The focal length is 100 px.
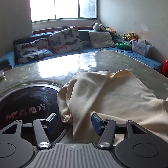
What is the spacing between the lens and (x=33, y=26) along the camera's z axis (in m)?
2.032

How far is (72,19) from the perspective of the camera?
2.521m

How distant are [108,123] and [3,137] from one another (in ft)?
0.320

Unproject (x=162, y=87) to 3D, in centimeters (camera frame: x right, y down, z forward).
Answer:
(30.6, 0.7, 31.7)

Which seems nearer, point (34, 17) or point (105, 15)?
point (34, 17)

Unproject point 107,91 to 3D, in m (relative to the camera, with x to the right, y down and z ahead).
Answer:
(0.064, 0.020, 0.279)

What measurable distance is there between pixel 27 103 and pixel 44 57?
1.433 m

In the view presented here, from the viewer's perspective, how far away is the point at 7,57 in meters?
1.088

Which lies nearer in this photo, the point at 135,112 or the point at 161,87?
the point at 135,112

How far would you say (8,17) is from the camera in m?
1.223

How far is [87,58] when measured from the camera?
0.514 meters

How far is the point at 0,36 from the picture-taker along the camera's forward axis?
130.9 centimetres

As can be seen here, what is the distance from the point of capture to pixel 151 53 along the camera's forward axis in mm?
1791

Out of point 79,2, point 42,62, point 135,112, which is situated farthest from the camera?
point 79,2

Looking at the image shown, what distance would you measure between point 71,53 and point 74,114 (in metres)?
1.626

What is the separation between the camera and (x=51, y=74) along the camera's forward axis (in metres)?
0.372

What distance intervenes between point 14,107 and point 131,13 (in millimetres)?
2713
